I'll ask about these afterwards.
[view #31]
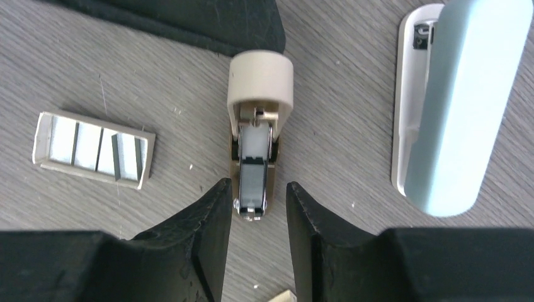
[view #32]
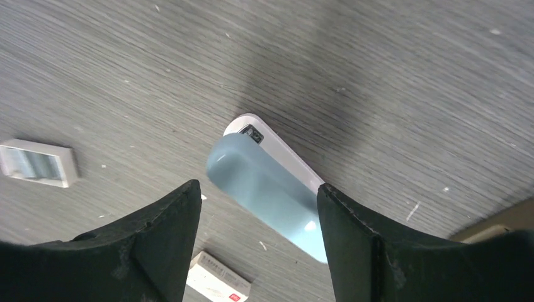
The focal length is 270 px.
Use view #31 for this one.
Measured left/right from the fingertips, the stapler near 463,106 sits 8.7 centimetres to the right.
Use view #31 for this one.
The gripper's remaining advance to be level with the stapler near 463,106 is 0.6 centimetres.
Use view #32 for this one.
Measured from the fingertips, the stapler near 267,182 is 1.3 centimetres away.
